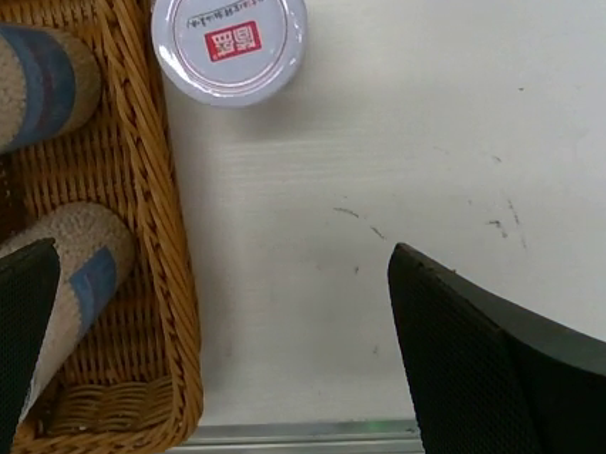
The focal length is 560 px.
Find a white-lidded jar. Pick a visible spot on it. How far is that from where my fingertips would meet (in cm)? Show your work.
Where the fingertips would meet: at (221, 255), depth: about 14.9 cm
White-lidded jar: at (226, 24), depth: about 21.4 cm
Forward = object depth - fingertip depth = 21.4 - 14.9 = 6.5 cm
Right of the fingertips: about -0.1 cm
Down from the fingertips: about -8.1 cm
Straight-line distance = sqrt(forward^2 + right^2 + down^2) = sqrt(6.5^2 + (-0.1)^2 + (-8.1)^2) = 10.4 cm
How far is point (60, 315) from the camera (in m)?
0.226
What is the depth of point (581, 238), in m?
0.319
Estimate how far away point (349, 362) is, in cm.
35.0
